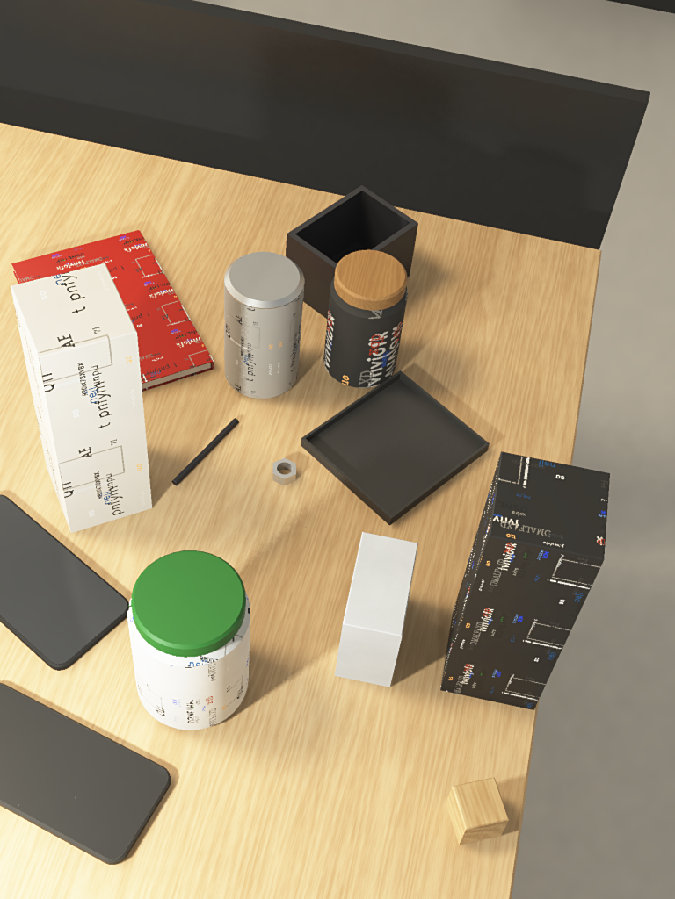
deeper of the box @ (86, 393) and the surface at (214, 449): the surface at (214, 449)
spatial distance the box @ (86, 393) to the surface at (214, 449): 19.9 cm
the surface at (229, 640) distance to camera: 78.2 cm
